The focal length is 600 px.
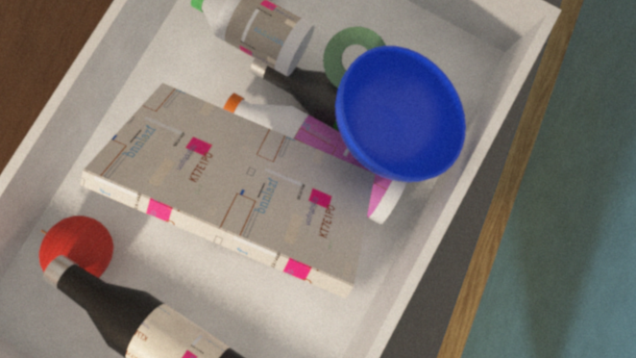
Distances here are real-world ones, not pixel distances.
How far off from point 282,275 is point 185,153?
21.2 cm

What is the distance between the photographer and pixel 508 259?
137.2 cm

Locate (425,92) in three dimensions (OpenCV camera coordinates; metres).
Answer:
(0.112, -0.090, 0.632)

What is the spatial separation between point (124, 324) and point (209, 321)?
0.487 ft

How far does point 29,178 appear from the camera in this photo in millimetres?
601

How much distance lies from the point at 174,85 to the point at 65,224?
0.673 feet

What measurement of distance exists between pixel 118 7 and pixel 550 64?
48.35 inches

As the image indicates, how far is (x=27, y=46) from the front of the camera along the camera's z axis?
1015 mm

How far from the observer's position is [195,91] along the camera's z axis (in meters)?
0.706

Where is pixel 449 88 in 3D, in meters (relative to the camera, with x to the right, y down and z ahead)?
(0.133, -0.093, 0.615)

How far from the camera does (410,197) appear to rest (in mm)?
705

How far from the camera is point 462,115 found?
23.94 inches

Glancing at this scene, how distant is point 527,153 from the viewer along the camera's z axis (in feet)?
4.920

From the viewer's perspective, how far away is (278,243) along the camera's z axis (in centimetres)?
49.8

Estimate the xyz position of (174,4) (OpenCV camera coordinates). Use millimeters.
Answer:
(-175, -212, 716)

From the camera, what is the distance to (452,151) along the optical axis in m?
0.601

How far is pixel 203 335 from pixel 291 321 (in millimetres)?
151
